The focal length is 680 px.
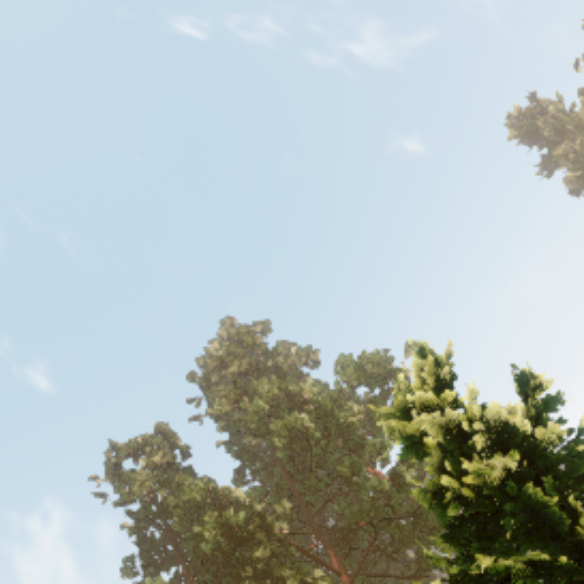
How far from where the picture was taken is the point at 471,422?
1204cm

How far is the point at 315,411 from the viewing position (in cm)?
4334

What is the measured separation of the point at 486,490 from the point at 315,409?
3191 centimetres

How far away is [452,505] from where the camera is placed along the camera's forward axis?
1133 cm

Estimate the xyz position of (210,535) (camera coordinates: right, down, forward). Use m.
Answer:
(-4.32, 13.14, 34.81)

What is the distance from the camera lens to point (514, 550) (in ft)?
42.3

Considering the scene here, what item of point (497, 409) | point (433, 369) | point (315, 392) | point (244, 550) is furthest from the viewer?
point (315, 392)

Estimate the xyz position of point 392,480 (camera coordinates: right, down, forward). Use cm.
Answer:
(617, 1173, 4067)

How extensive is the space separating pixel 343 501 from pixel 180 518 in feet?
44.2

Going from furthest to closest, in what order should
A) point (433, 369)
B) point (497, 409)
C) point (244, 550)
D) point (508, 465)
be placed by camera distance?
point (244, 550)
point (433, 369)
point (497, 409)
point (508, 465)

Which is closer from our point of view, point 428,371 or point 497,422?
point 497,422

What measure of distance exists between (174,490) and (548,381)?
33873 mm

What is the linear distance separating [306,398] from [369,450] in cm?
551

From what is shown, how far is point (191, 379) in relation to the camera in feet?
168

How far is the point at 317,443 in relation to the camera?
4417 cm

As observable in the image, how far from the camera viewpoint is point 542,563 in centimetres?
990

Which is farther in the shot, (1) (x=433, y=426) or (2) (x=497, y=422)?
(1) (x=433, y=426)

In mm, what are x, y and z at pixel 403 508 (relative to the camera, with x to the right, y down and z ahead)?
(7013, 13776, 41488)

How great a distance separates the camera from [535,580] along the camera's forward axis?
985 centimetres

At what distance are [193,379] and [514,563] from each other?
42.9 metres

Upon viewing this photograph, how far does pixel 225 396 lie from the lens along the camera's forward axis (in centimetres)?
4995

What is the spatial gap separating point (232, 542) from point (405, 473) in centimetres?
1138

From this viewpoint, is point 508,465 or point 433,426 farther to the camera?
point 433,426
